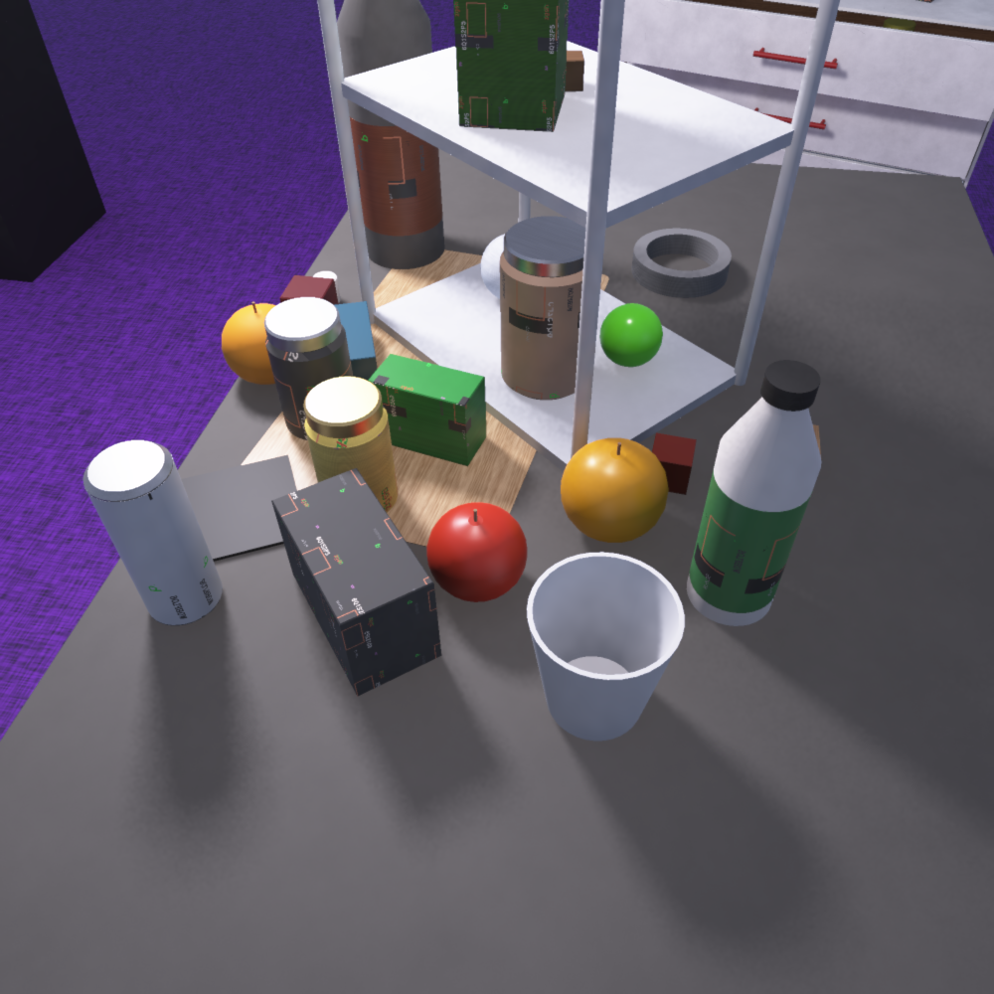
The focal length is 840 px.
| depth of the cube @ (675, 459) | 66.1 cm. |
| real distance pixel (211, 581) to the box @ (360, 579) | 13.5 cm. |
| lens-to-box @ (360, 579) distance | 52.0 cm. |
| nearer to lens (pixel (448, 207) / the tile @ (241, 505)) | The tile @ (241, 505). |
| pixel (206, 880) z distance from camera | 47.4 cm. |
